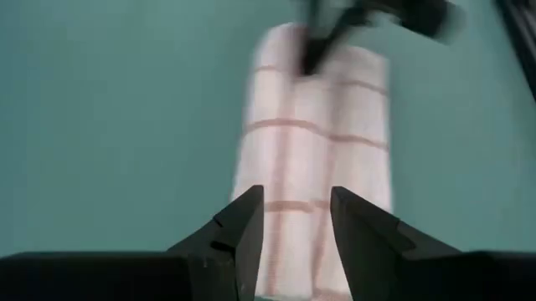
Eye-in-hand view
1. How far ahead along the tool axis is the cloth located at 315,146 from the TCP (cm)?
Approximately 13 cm.
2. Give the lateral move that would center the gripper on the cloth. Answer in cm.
3 cm right or so.
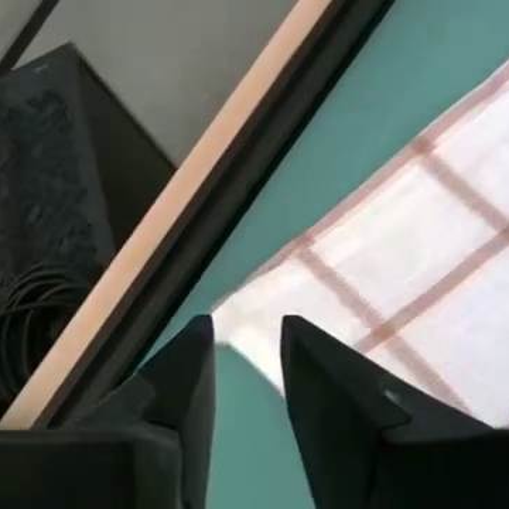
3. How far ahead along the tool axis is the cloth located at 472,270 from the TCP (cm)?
Approximately 7 cm.
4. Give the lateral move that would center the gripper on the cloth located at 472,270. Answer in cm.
10 cm right or so.
